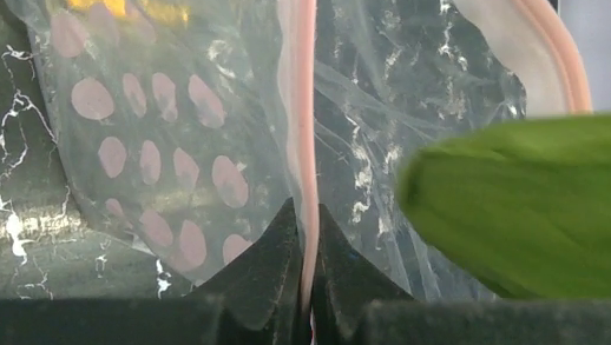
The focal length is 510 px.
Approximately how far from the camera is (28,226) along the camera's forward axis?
34.6 centimetres

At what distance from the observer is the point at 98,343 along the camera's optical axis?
3.2 cm

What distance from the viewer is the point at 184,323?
3.4 centimetres

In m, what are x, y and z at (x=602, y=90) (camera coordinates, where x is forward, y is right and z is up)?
(0.727, 0.433, 0.121)

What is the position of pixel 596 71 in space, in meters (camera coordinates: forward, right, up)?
(0.729, 0.426, 0.149)

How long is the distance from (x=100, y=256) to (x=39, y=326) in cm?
37.2

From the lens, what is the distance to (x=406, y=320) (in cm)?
3.4

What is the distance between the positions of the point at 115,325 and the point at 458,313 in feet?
0.07

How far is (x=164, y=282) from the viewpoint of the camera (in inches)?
16.08

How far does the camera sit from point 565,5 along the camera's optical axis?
0.72m

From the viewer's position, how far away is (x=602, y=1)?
2.319 feet

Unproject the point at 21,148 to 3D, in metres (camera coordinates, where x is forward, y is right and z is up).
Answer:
(0.339, -0.188, 0.016)

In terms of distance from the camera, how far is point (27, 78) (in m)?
0.34

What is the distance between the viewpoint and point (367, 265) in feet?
0.32
